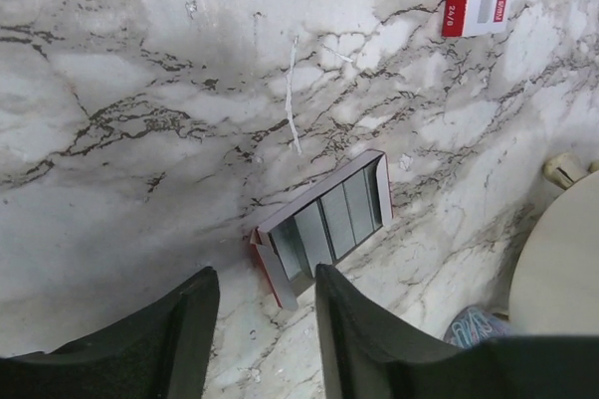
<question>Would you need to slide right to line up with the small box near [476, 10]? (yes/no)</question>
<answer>yes</answer>
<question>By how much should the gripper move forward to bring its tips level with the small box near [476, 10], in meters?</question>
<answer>0.103m along the approach axis.</answer>
